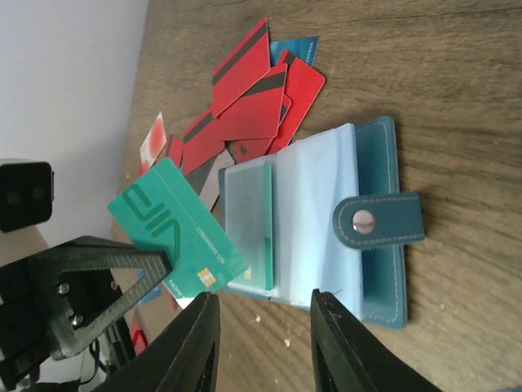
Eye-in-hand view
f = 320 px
1. If a bug swapped left and right in a detector, which object would it wrongly call the left one, the teal VIP card at (x=160, y=212) or the small red VIP card at (x=247, y=64)?
the small red VIP card
2. To find the teal VIP card at (x=160, y=212) in the image after spotting the small red VIP card at (x=247, y=64), should I look right or left?
left
